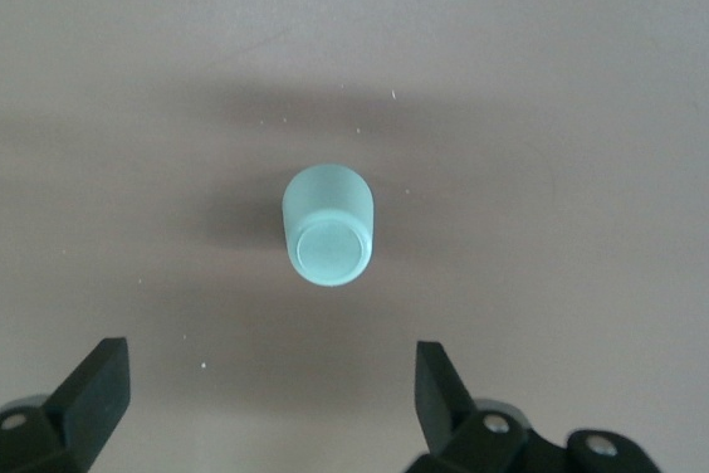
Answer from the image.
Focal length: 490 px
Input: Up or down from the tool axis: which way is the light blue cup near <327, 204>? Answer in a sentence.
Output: In the gripper frame, pointing straight at the light blue cup near <327, 204> requires the gripper to move up.
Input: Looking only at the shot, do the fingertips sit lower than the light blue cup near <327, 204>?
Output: Yes.
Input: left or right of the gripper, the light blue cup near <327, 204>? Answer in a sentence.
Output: The lateral correction needed for the light blue cup near <327, 204> is to the right.
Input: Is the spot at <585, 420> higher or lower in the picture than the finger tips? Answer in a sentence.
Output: In the picture, the spot at <585, 420> appears lower than the finger tips.
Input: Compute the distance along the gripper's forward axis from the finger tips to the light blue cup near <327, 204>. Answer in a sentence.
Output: Projected onto the approach axis, the distance from the fingertips to the light blue cup near <327, 204> comes to 17.1 cm.
